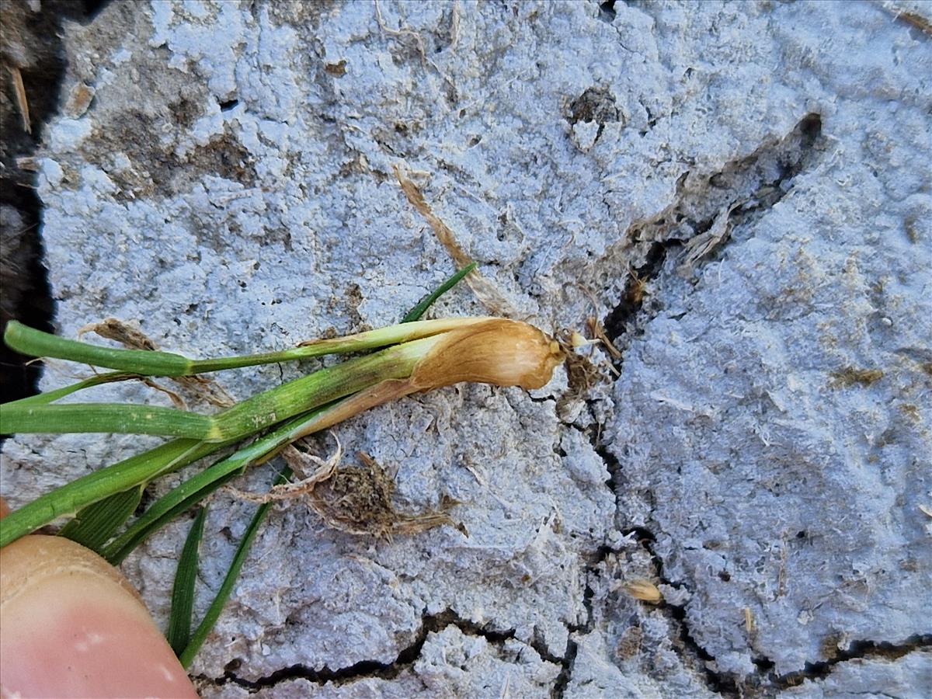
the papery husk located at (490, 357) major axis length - 1.5 centimeters
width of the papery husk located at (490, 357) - 0.6 centimeters
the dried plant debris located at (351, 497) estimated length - 2.4 centimeters
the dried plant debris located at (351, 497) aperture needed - 0.8 centimeters
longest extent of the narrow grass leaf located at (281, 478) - 4.9 centimeters
